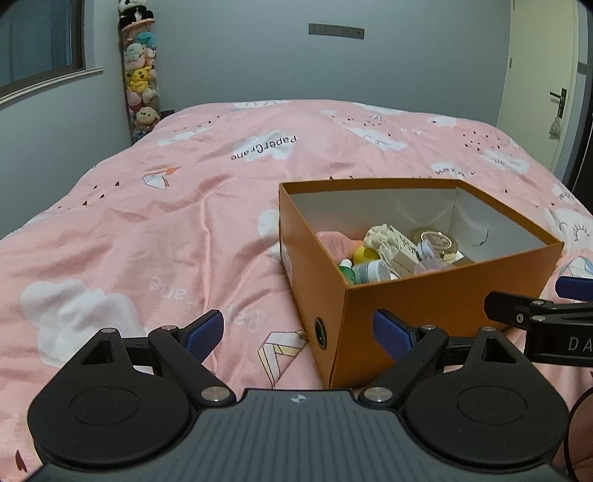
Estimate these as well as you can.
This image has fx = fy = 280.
The pink duvet located at (156,230) is less than 0.2 m from camera, true?

no

Q: distance between the orange cardboard box located at (437,308) and the pink duvet located at (156,230)? No need to be exact.

approx. 0.33 m

How much extra depth does the spot at pixel (253,48) have over the orange cardboard box located at (437,308)? No need to be exact.

approx. 1.48 m

Give me the depth of the spot at pixel (433,209). No need to be exact.

approx. 0.40 m

